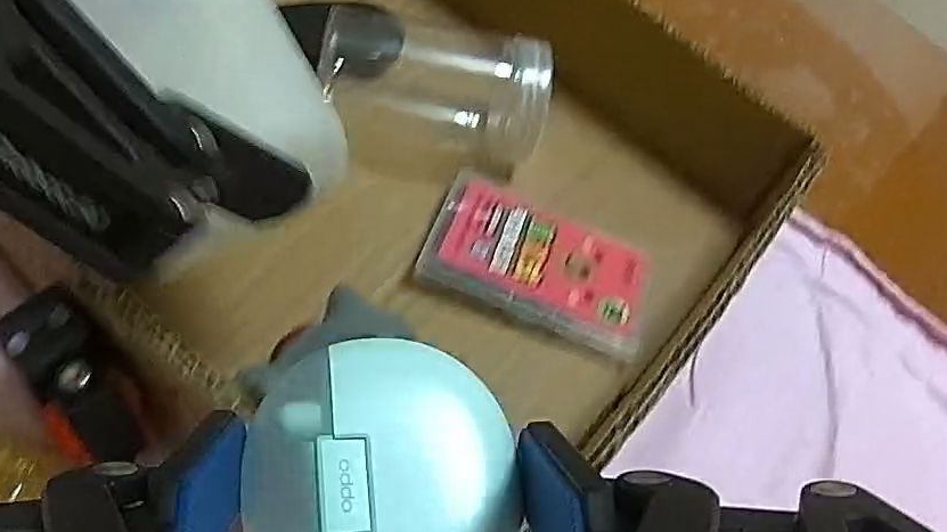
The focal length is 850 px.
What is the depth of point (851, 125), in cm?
43.4
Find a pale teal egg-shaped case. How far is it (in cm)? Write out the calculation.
Location: (378, 496)
Edge pixels: (242, 496), (520, 496)
Size in pixels = 520 - 242 = 278 px
Actual size ≈ 4.2 cm
Distance = focal length * actual size / size in pixels = 850 * 4.2 / 278 = 12.8 cm
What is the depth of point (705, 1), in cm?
47.1
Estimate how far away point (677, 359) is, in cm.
24.1
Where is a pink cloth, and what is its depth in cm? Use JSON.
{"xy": [868, 357], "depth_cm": 33.7}
